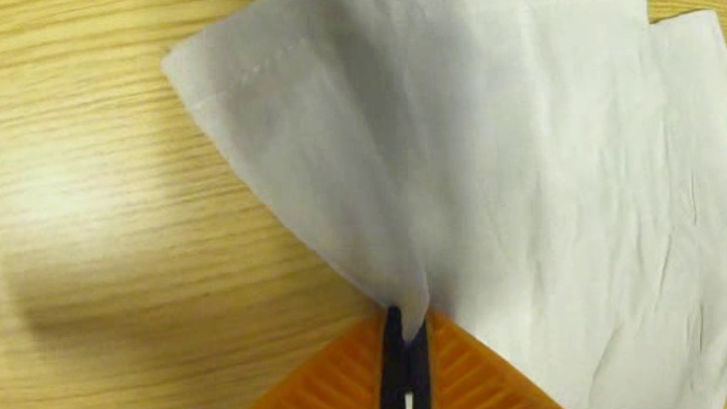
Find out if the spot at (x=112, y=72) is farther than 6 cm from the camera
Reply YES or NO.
YES.
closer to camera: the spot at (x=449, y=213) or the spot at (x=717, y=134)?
The spot at (x=449, y=213).
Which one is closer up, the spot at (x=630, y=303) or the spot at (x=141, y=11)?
The spot at (x=141, y=11).
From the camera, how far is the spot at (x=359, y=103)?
Approximately 15.9 cm.
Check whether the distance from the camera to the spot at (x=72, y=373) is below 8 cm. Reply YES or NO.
NO.
